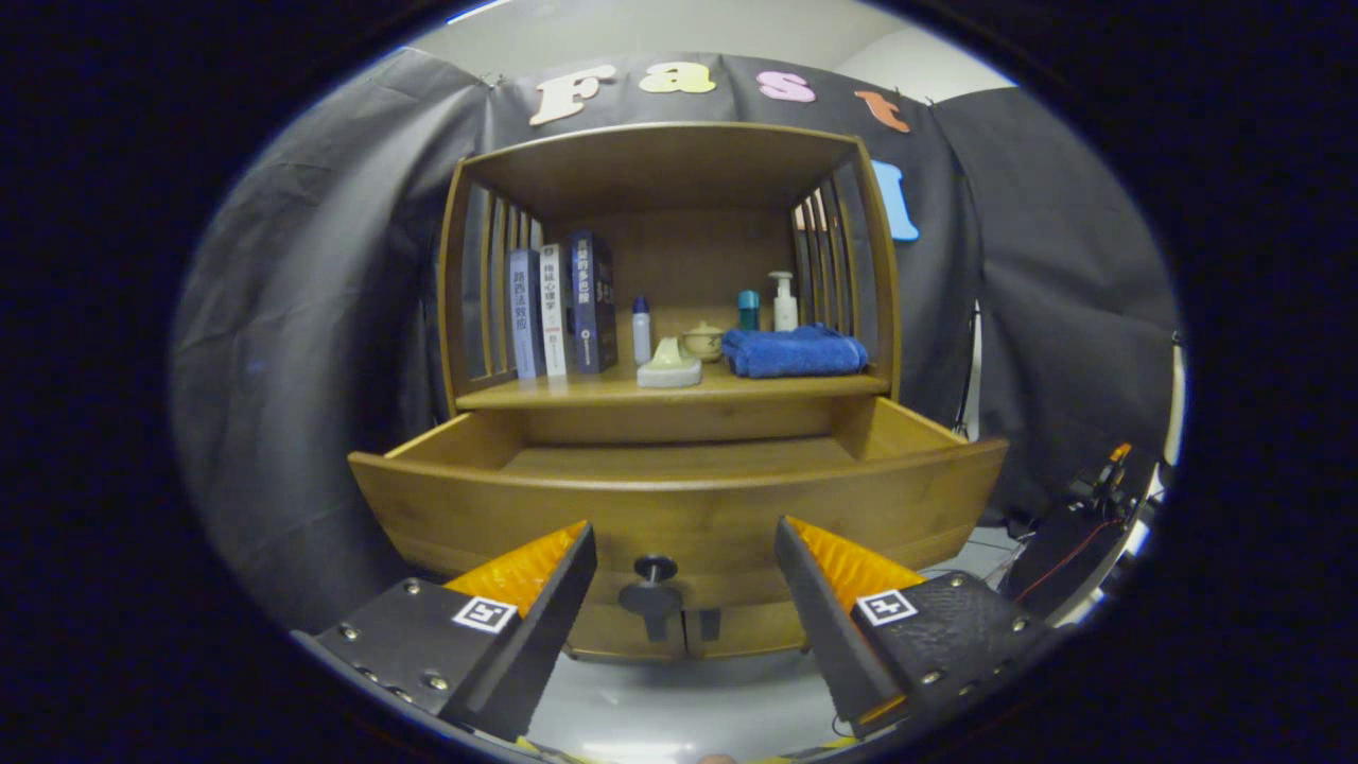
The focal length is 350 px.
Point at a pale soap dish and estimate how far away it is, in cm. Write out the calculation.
Location: (669, 368)
Edge pixels: (645, 363), (701, 363)
Apparent size = 701 - 645 = 56 px
Physical size ≈ 6.5 cm
Depth = focal length · physical size / apparent size = 350 · 6.5 / 56 = 40.6 cm
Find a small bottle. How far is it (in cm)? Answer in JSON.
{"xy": [641, 329], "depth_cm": 59.9}
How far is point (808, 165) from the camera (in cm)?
39.6
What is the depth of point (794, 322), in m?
0.608
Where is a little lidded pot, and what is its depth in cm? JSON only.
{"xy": [702, 341], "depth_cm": 58.9}
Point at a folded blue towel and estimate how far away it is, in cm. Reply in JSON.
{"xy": [794, 351], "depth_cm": 40.9}
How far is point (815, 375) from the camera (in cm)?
41.5
